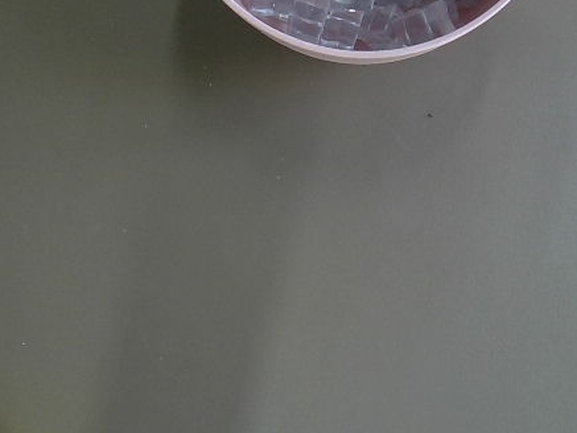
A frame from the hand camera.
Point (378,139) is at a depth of 381 millimetres.
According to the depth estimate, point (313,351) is 379 millimetres from the camera.
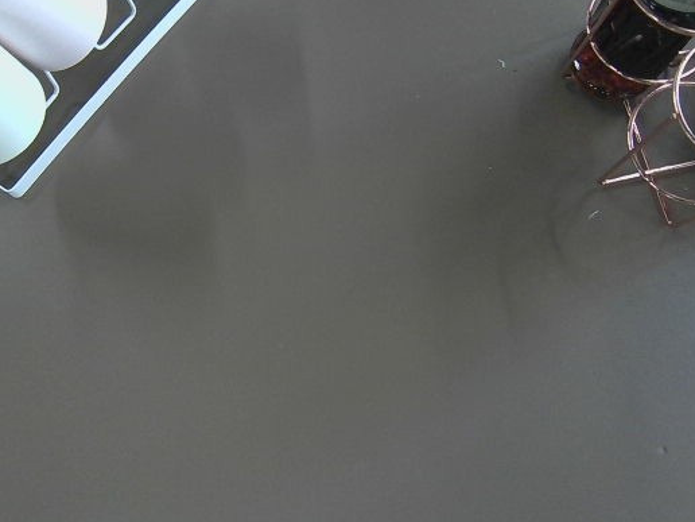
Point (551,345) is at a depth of 442 millimetres.
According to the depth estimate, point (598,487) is 420 millimetres from the camera.
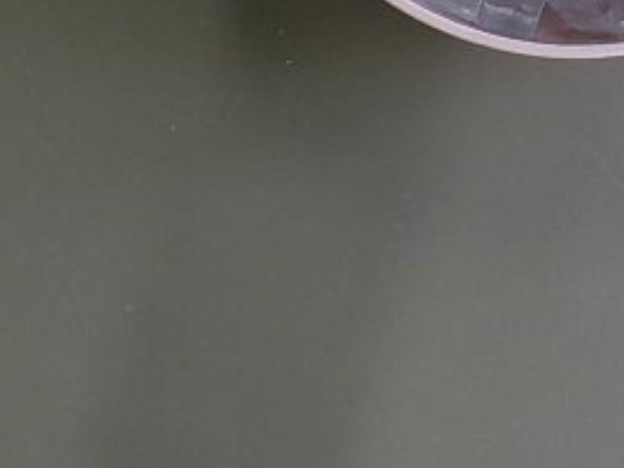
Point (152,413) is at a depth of 407 millimetres.
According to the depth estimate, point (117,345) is 410 millimetres from the camera.
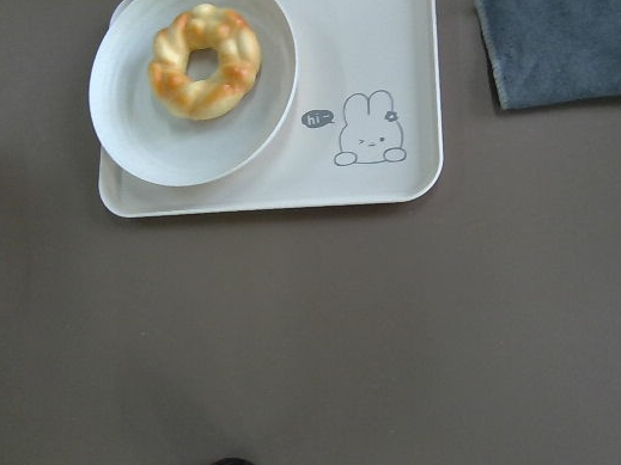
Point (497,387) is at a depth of 395 millimetres.
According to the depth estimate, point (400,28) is 459 millimetres from the camera.
